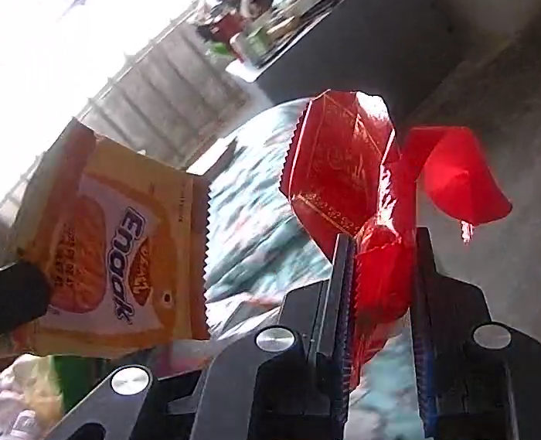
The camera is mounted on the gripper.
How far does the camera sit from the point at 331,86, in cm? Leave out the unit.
126.3

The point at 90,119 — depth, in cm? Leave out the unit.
244.5

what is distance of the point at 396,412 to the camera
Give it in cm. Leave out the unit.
25.1

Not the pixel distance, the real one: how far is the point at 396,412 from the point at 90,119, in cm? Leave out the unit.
251.6

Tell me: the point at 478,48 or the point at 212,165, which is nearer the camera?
point at 212,165

